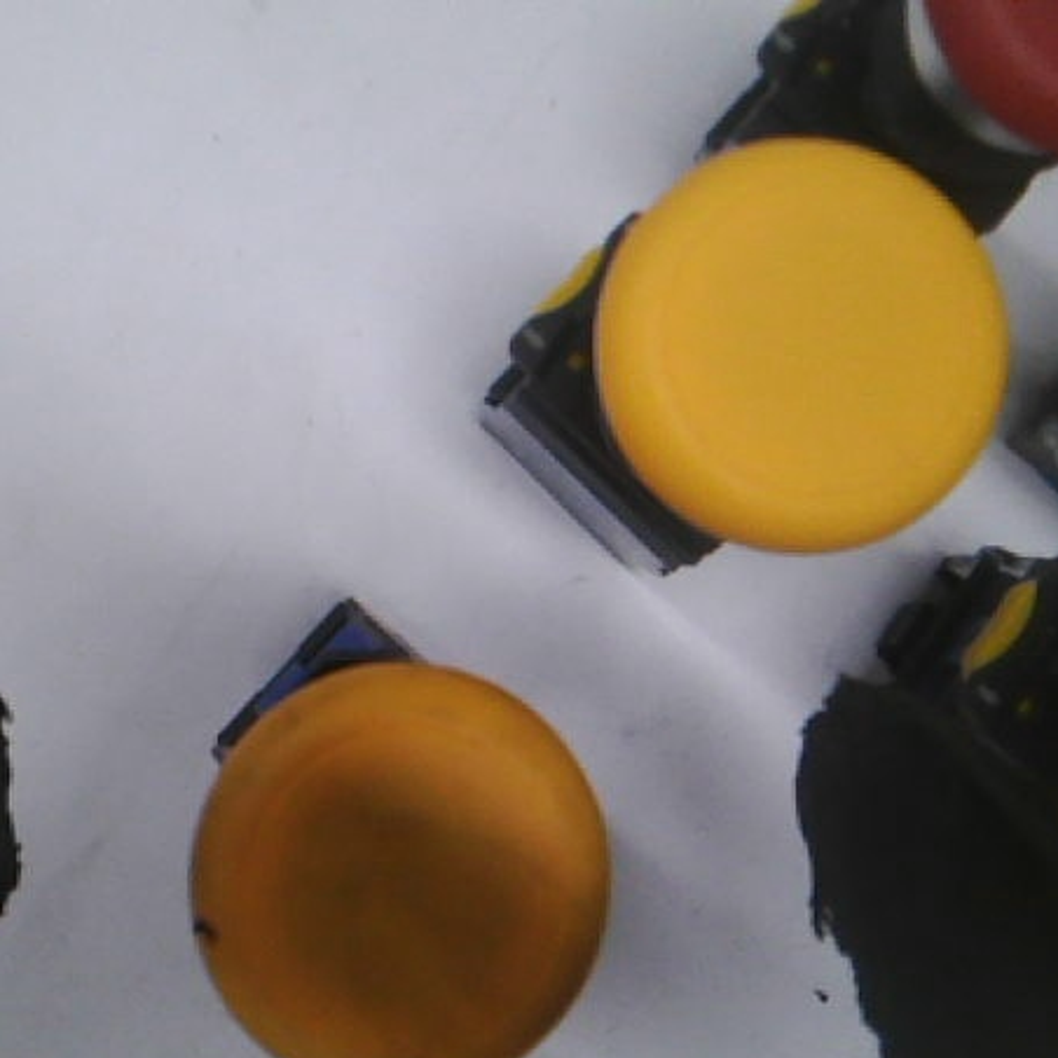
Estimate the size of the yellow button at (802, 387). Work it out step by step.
Actual size ≈ 3.8 cm
Edges: (802, 139), (802, 548)
Size in the image = 548 - 139 = 409 px
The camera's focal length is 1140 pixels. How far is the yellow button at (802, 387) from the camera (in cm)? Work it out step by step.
Depth = focal length × actual size / size in the image = 1140 × 3.8 / 409 = 10.6 cm
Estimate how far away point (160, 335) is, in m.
0.176
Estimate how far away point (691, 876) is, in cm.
17.8
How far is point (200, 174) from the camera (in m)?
0.178
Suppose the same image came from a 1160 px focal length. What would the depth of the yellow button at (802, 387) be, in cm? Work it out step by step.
Depth = focal length × actual size / size in the image = 1160 × 3.8 / 409 = 10.8 cm
